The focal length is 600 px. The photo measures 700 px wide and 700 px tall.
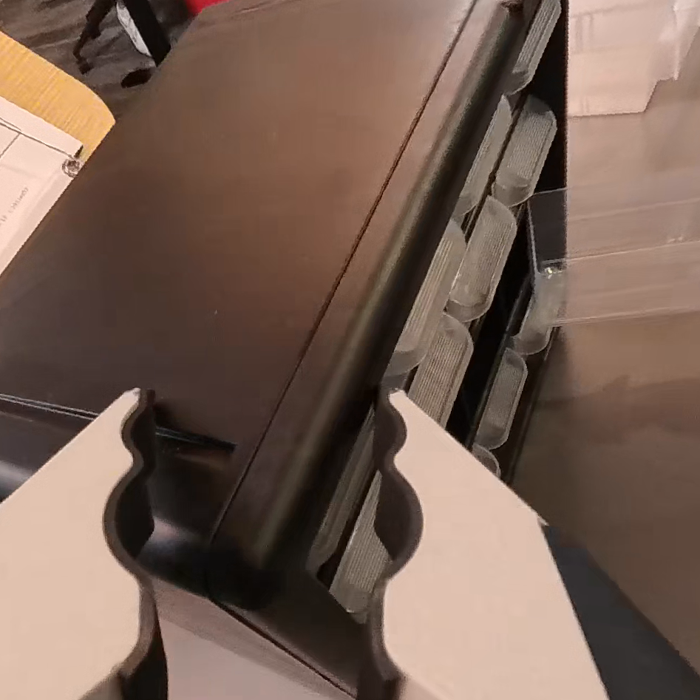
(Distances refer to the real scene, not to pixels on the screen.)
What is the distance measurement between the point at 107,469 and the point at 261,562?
4.0cm

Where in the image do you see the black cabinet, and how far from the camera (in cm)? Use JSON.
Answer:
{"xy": [247, 223], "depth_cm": 18.7}

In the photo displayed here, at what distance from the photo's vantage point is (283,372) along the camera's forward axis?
0.475ft

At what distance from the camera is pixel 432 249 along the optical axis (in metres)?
0.177

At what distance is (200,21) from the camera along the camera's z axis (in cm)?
29.5

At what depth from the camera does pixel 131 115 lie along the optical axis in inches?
10.07

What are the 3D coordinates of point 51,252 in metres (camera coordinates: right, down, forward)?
(-0.109, -0.033, 0.208)

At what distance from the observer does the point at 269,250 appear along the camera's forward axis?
0.576 feet

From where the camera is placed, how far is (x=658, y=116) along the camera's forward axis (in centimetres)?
50.1

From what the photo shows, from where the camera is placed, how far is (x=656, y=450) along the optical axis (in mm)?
332

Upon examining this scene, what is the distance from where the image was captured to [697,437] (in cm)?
33.1

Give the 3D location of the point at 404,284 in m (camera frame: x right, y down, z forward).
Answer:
(0.012, -0.015, 0.163)
